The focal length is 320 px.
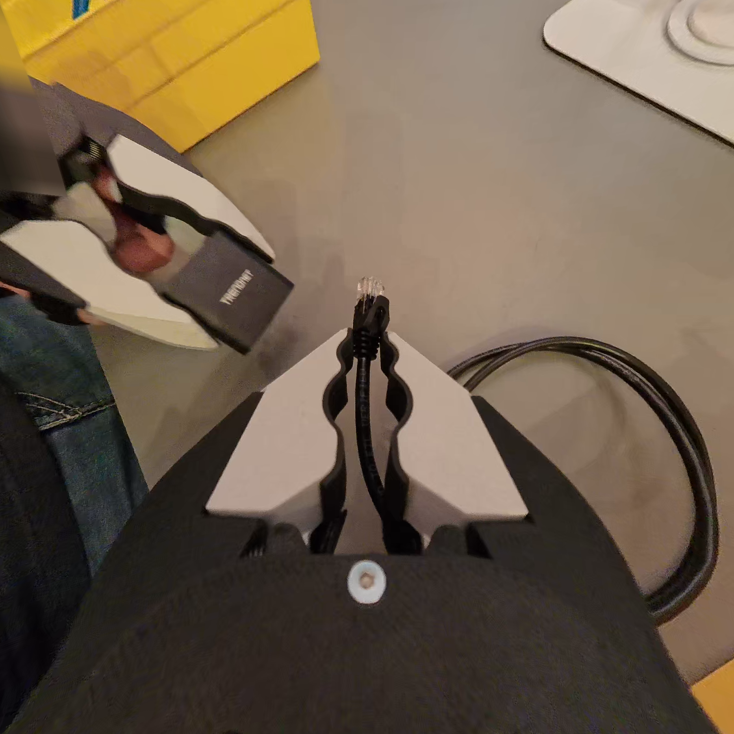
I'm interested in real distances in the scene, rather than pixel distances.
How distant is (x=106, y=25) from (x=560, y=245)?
13.52 inches

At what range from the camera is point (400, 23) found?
0.308 metres

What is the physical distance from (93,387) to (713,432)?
0.437 meters

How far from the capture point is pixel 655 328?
0.621 feet

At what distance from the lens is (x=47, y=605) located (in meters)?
0.200

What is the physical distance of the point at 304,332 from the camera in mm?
230

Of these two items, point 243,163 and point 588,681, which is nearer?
point 588,681

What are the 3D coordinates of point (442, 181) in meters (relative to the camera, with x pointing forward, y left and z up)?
(0.247, -0.059, 0.145)

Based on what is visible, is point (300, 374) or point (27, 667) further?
point (27, 667)

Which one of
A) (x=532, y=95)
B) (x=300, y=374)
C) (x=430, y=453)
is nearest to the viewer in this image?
(x=430, y=453)

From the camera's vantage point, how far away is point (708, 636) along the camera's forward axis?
0.483 feet

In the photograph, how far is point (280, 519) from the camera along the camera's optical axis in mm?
64

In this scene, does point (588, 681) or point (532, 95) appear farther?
point (532, 95)

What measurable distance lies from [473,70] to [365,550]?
0.385m

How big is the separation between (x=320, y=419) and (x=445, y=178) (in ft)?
0.786

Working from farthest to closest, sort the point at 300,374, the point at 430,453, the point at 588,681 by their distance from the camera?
the point at 300,374, the point at 430,453, the point at 588,681

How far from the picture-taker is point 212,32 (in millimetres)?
247

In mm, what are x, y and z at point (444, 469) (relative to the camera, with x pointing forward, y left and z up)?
(73, -18, -23)

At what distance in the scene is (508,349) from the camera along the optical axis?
194 mm

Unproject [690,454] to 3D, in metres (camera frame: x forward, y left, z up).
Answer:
(0.166, -0.167, -0.046)

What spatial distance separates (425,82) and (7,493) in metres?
0.454

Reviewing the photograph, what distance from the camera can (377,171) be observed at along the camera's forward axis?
0.858 feet

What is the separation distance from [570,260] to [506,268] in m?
0.040
